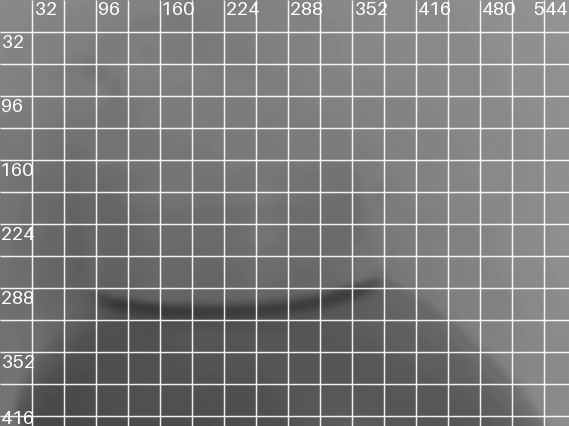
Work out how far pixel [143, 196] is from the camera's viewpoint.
127 mm
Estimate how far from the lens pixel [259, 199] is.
126 mm
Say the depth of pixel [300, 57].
137 mm
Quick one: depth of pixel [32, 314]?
141 mm
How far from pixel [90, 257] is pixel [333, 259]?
30 mm
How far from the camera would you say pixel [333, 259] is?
127 mm
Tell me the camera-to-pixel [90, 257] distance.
131 mm
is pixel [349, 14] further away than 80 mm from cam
Yes
